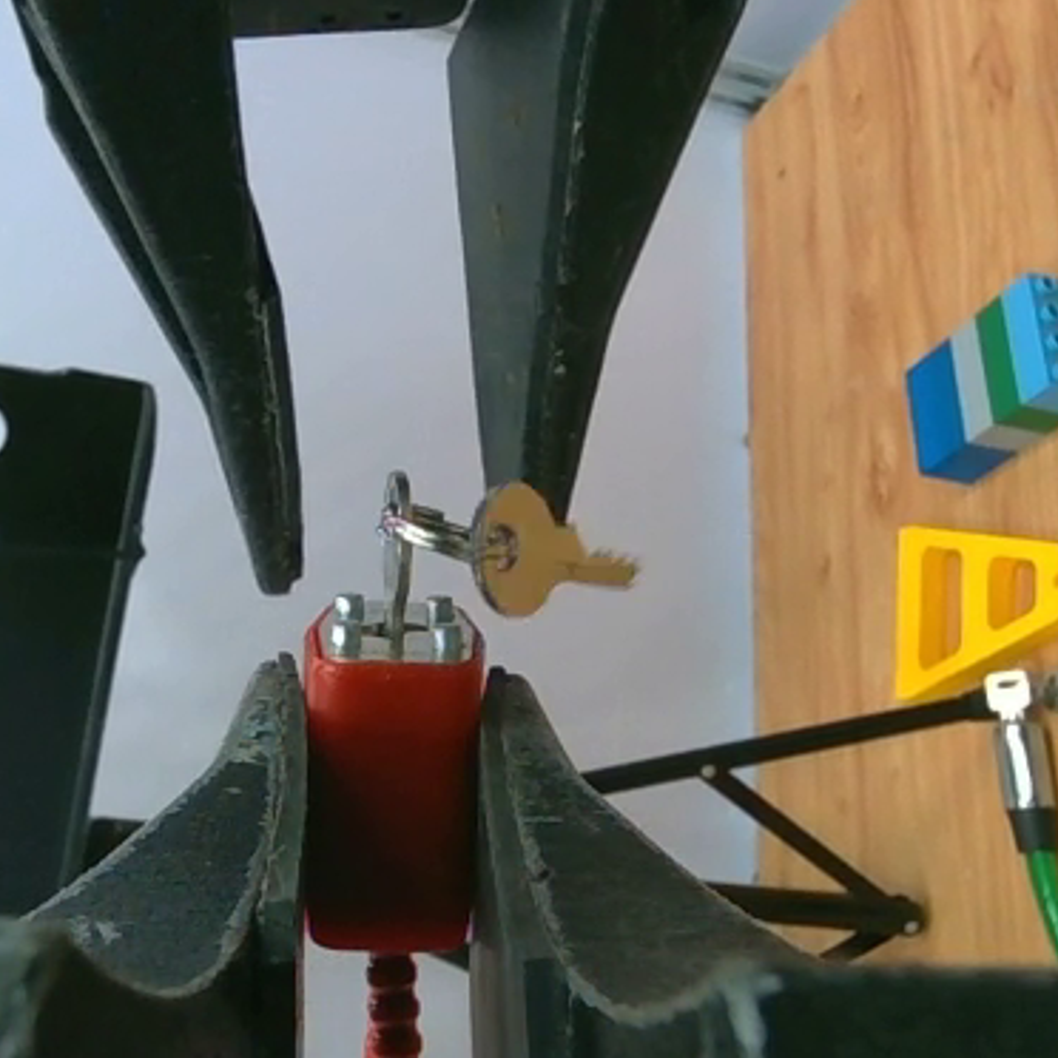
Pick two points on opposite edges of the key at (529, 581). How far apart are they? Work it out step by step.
True size ≈ 1.2 cm
Endpoints: (507, 612), (569, 526)
Apparent size = √((569 - 507)² + (612 - 526)²) = 106 px
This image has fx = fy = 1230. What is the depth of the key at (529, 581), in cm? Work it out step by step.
Distance from the camera = focal length · true size / apparent size = 1230 · 1.2 / 106 = 13.9 cm
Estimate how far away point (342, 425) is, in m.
0.85
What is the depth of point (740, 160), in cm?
97.6
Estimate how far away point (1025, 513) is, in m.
0.60
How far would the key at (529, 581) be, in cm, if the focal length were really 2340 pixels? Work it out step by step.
Distance from the camera = focal length · true size / apparent size = 2340 · 1.2 / 106 = 26.5 cm
